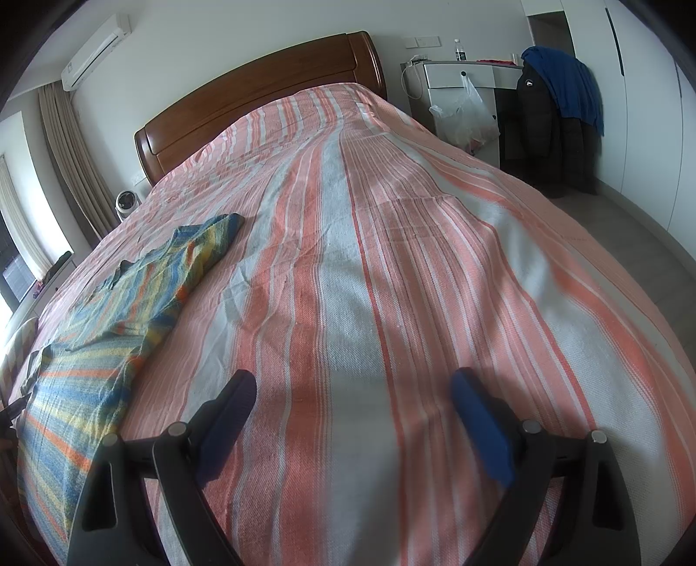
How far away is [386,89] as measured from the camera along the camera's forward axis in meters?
1.289

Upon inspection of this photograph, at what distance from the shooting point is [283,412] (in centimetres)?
10.5

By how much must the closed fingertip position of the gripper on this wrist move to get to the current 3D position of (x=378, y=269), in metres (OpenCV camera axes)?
(0.013, -0.052, 0.018)

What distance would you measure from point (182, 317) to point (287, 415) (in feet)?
0.441

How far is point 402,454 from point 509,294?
0.083 meters

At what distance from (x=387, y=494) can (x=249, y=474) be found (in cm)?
5.7

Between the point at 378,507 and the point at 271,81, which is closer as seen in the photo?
the point at 378,507

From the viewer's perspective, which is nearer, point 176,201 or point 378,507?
point 378,507

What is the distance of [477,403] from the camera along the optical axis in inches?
2.86

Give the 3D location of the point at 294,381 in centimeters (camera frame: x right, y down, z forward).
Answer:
(-2.6, 3.7, 11.4)

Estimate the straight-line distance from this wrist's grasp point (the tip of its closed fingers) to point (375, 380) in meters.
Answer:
0.027

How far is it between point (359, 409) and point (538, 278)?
10.4 centimetres

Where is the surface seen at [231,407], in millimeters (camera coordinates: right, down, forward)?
(-43, 39, 83)

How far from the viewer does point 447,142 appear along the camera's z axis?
3.916 ft

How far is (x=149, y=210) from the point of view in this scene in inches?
31.71

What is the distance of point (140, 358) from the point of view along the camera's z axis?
5.69 inches

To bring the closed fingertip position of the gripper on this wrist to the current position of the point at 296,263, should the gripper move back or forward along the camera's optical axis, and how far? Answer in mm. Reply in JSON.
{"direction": "forward", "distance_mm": 48}

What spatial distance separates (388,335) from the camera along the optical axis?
116mm

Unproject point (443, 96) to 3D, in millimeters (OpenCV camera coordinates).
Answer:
(483, -1062, 1052)

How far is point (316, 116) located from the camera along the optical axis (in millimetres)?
1090

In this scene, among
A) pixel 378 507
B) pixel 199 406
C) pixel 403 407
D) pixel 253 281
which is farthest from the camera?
pixel 253 281

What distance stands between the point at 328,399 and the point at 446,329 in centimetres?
5.7

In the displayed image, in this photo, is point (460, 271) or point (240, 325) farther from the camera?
point (240, 325)

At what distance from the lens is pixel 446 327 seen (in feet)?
0.359

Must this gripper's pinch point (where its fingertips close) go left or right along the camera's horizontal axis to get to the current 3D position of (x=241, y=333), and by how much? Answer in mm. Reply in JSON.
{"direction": "left", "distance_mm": 65}

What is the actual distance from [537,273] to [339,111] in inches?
52.25

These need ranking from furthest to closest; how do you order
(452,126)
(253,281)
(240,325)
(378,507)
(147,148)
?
(147,148)
(452,126)
(253,281)
(240,325)
(378,507)
